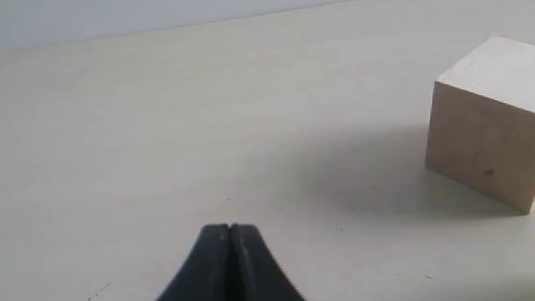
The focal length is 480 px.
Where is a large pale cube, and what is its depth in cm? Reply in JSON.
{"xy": [492, 120], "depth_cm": 31.3}
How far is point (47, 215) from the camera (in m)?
0.39
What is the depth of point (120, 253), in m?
0.35
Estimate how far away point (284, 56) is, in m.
0.55
